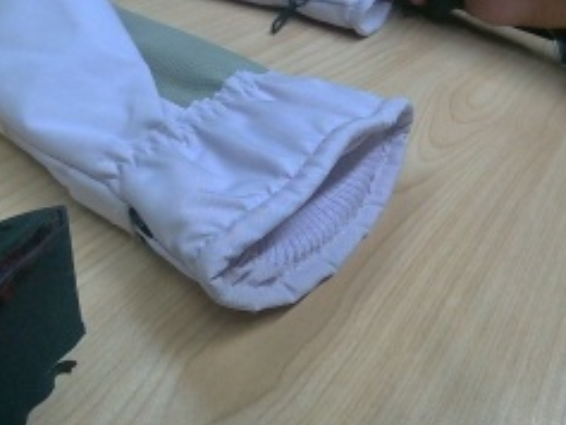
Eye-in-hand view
<question>Could you check which is nearer to the camera, pixel (228, 290) or the grey-palmed glove at pixel (134, 103)?</question>
<answer>pixel (228, 290)</answer>
<question>How far into the scene is pixel (533, 15), counting from the camera? [m]</question>
<answer>about 0.307 m</answer>
<question>In this image, which is closer: pixel (533, 75) or pixel (423, 187)?</question>
<answer>pixel (423, 187)</answer>
<question>What distance is there between the grey-palmed glove at pixel (134, 103) and pixel (197, 48)? [m]</question>
<answer>about 0.066 m</answer>
<question>I want to know how far pixel (197, 48) is from the camera. [m]</question>
<answer>about 0.223 m</answer>
<question>Let me know the depth of pixel (144, 87). [m]</question>
<answer>about 0.174 m</answer>
<question>Say the depth of pixel (457, 345). [m]</question>
<answer>about 0.156 m</answer>
<question>How far apart are pixel (457, 345) and pixel (144, 87) in real space, point to point? [m]</question>
<answer>about 0.130 m</answer>
